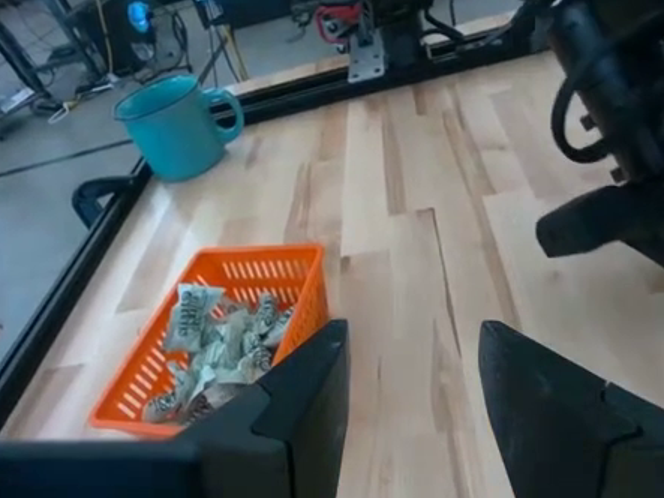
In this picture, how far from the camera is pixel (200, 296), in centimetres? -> 35.6 cm.
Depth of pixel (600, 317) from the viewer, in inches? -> 11.9 in.
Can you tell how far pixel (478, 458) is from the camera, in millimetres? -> 261 mm.
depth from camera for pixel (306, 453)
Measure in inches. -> 2.6 in.
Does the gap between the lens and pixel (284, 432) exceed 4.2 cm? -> Yes.
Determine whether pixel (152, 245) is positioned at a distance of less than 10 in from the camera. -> No.
